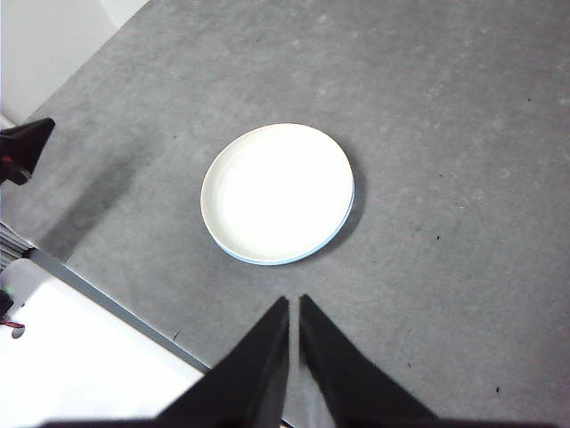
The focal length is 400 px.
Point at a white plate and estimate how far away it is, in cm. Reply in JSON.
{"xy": [278, 192], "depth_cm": 53.8}
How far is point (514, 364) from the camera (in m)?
0.387
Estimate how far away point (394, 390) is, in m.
0.074
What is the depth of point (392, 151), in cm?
54.1
